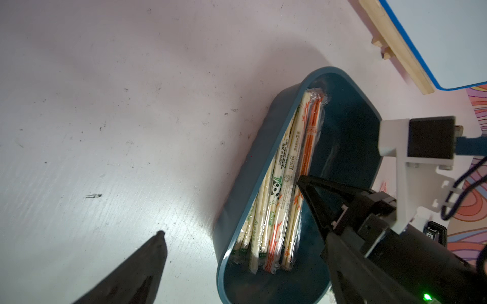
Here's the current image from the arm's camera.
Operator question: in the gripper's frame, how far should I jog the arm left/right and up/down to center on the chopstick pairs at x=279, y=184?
5 cm right, then 5 cm down
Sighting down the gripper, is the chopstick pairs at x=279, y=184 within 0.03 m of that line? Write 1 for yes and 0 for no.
0
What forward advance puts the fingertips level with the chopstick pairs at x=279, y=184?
Around 12 cm
